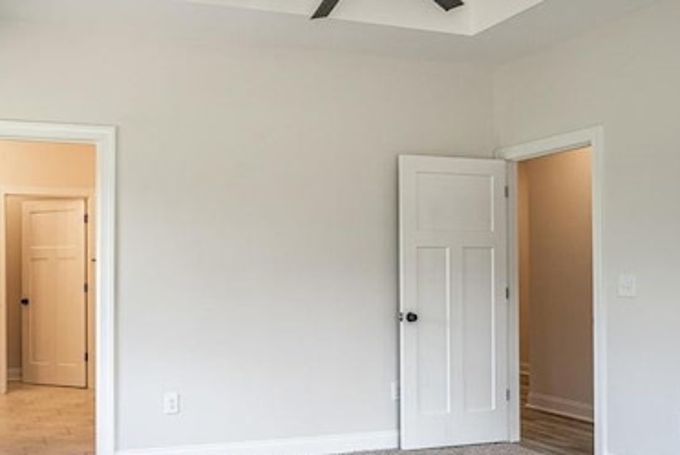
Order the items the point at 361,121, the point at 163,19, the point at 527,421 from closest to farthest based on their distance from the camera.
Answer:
the point at 163,19, the point at 361,121, the point at 527,421

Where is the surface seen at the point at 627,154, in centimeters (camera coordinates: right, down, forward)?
(154, -39, 411)

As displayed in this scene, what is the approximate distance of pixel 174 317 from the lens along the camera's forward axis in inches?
158

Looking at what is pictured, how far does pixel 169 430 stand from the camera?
13.0ft

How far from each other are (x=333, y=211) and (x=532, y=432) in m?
2.20

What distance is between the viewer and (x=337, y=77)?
15.0 ft

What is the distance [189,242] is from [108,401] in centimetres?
101

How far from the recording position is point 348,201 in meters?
4.53

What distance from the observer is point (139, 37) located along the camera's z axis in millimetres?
4030

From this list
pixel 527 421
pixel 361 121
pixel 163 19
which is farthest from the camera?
pixel 527 421

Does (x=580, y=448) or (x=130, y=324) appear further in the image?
(x=580, y=448)

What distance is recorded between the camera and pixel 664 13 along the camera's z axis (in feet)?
12.9

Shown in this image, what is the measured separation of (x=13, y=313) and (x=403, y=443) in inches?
183

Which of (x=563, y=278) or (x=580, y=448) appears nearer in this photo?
(x=580, y=448)

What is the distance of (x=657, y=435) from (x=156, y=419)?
2.68 metres

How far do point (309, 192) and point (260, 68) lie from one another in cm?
82

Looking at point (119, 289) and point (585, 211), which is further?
point (585, 211)

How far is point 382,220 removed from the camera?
4.62 metres

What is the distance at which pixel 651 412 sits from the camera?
3.93 meters

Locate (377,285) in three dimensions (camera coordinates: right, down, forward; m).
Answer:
(0.23, 0.38, 4.58)

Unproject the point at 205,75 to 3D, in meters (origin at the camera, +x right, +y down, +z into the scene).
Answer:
(-0.81, -0.91, 4.20)

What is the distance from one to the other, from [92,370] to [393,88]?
4017 millimetres

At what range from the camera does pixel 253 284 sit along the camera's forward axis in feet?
13.9
